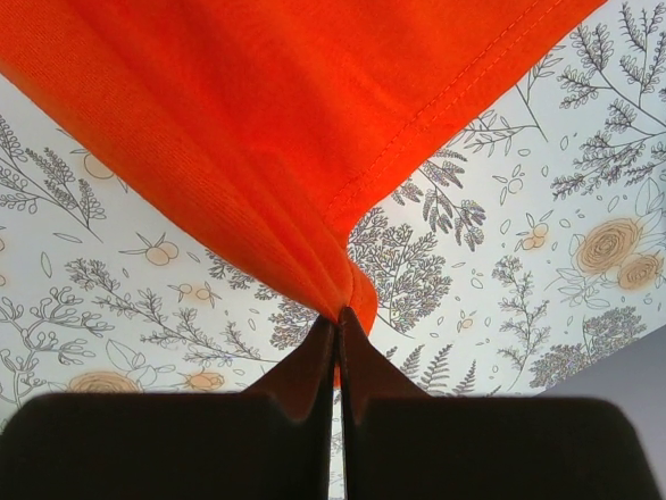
[request] quick check: the spot at (330,13) or the spot at (573,52) closer to cam? Return JSON.
[reply] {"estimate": "spot at (330,13)"}
[request] quick check: the spot at (317,296) or the spot at (63,227) closer to cam? Return JSON.
[reply] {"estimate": "spot at (317,296)"}
[request] What's the camera depth reading for the spot at (360,194)? I need it in m. Return JSON.
[reply] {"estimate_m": 0.202}
[request] Please tell me the depth of the spot at (98,171) as seen from the camera. I need it in m. Return JSON.
[reply] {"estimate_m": 0.179}
[request] Depth to the spot at (280,64), please. I need it in m. Return JSON.
[reply] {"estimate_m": 0.165}
